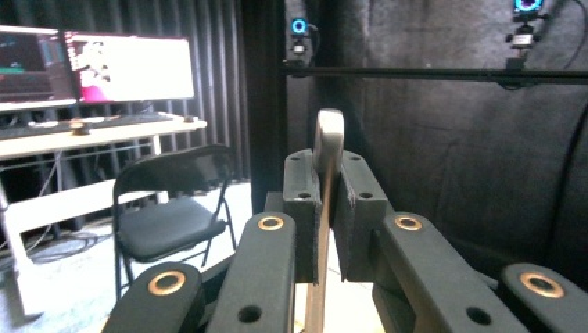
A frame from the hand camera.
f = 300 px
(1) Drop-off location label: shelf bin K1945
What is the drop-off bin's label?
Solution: The drop-off bin's label is K1945.
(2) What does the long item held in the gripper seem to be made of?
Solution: Possibly wood
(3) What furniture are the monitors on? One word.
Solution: Desk
(4) Which is nearer to the camera, would you say: the point at pixel (327, 139) or the spot at (117, 283)?
Solution: the point at pixel (327, 139)
(5) What is the distance between the camera and the spot at (154, 75)? No need to be exact.
Solution: 1.8 meters
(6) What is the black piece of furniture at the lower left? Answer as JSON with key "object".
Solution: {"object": "folding chair"}
(7) Which one is more distant from the lens: the spot at (364, 33) or the spot at (241, 121)?
Solution: the spot at (241, 121)
(8) camera to the spot at (151, 97) distance pls
No need to be exact.
Solution: 1.8 meters
